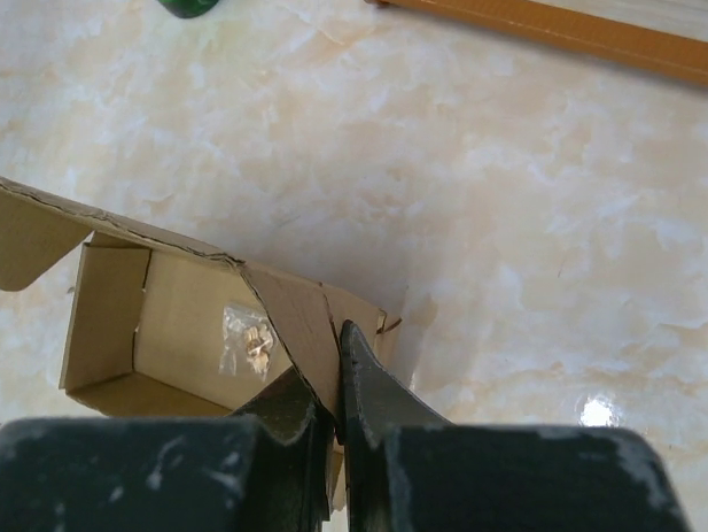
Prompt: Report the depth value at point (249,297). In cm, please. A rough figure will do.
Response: 29

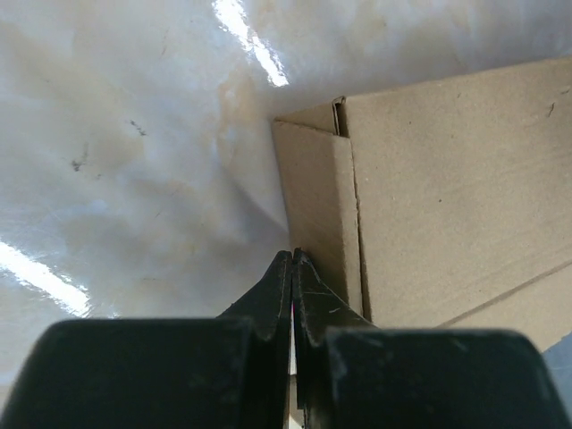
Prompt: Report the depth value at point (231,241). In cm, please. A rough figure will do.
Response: 15

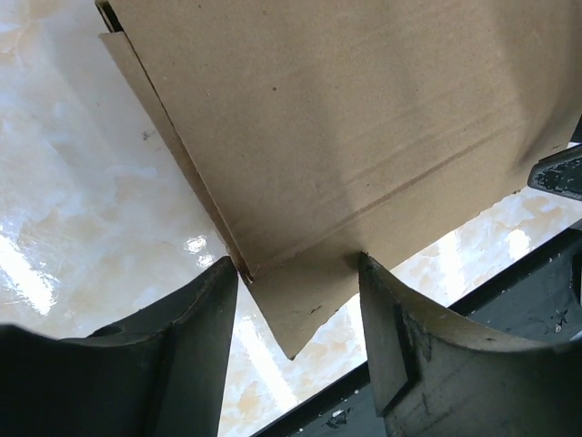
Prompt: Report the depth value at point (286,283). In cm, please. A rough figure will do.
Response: 14

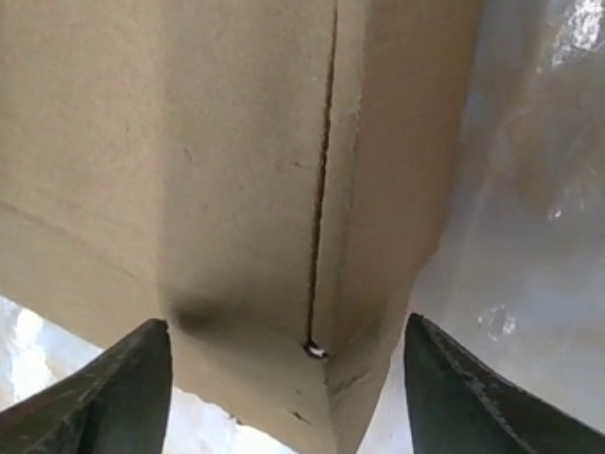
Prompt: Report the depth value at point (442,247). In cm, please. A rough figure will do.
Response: 16

